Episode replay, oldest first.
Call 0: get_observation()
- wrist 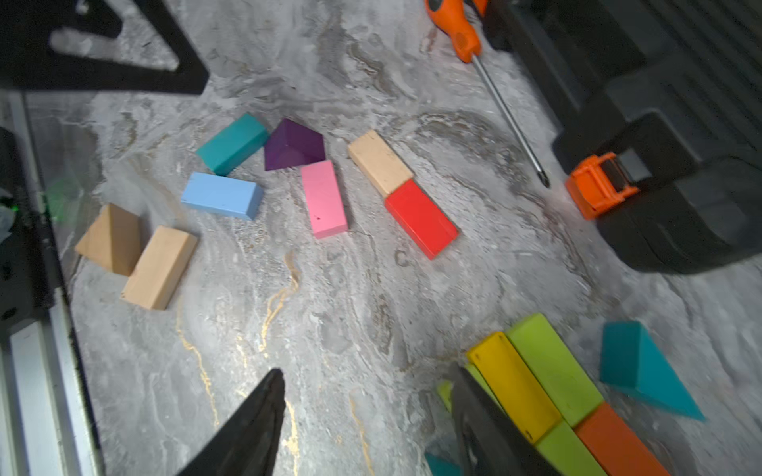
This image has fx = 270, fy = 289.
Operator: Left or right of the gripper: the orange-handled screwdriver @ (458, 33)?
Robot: right
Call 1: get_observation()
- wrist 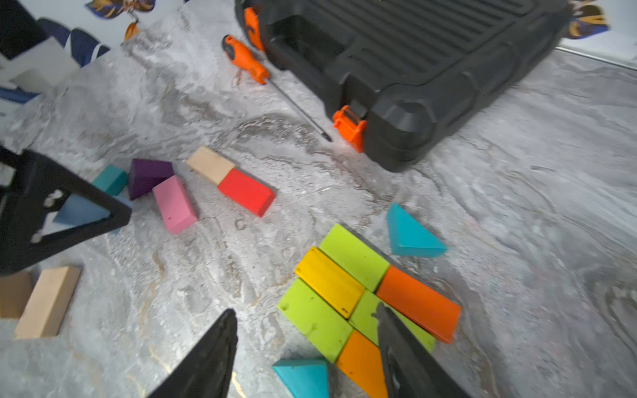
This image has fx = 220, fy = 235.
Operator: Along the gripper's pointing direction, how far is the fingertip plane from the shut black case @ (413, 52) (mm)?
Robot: 203
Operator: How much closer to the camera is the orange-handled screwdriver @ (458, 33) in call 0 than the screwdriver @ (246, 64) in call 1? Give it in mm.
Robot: 66
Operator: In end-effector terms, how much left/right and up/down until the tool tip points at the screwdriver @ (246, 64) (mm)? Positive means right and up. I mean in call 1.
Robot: -98, 102
